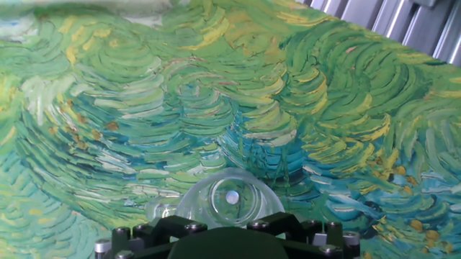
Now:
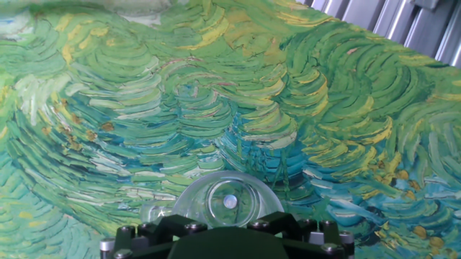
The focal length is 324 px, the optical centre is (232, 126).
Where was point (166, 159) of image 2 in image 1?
[169, 157]
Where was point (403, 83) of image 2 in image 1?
[401, 81]
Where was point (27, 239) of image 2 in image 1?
[37, 235]
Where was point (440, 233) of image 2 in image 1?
[436, 226]
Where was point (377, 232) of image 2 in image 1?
[374, 226]
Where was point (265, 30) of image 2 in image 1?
[265, 30]
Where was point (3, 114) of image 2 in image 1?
[11, 114]
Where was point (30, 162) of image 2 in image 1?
[38, 161]
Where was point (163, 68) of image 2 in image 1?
[165, 68]
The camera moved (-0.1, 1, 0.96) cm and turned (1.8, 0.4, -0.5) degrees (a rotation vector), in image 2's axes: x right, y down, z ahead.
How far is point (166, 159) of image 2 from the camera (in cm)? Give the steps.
Match in image 1: (169, 157)
Lens distortion: small
Corrected for the turn = (169, 157) rotated by (-1.8, -0.4, 0.5) degrees = (166, 167)
Shift in y = 167 − 159 = 8 px, too small to triangulate
Estimated depth ≈ 37.7 cm
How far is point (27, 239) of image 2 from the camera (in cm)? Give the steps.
Match in image 1: (37, 235)
Lens distortion: small
Corrected for the turn = (37, 235) rotated by (-1.8, -0.4, 0.5) degrees = (31, 245)
Shift in y = 245 − 239 = 6 px, too small to triangulate
Estimated depth ≈ 37.2 cm
